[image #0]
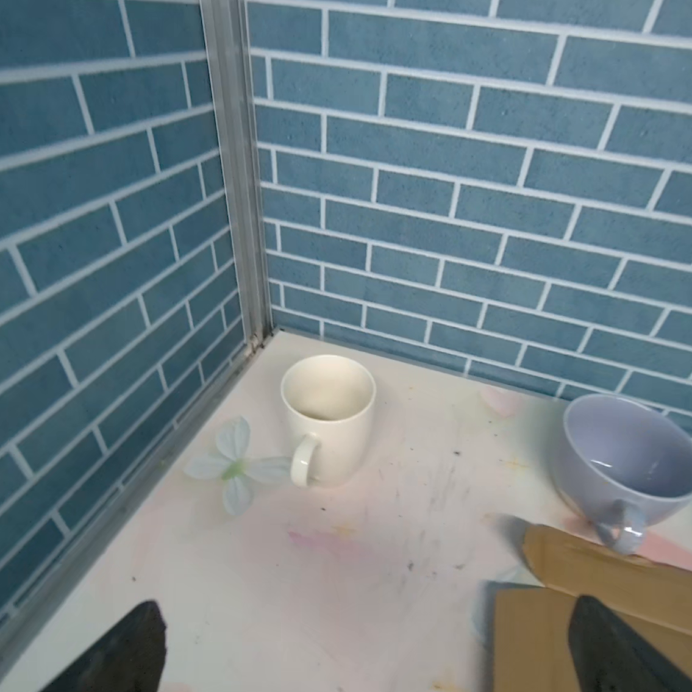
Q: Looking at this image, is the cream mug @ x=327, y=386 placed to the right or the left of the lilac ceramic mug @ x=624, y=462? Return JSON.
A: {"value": "left"}
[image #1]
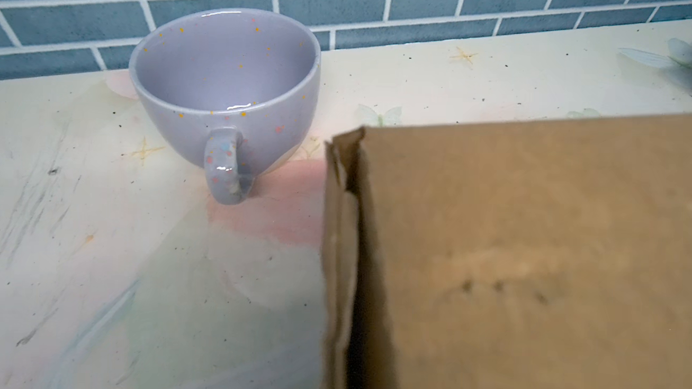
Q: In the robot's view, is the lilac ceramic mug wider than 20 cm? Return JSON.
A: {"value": false}
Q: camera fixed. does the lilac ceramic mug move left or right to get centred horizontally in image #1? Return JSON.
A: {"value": "right"}
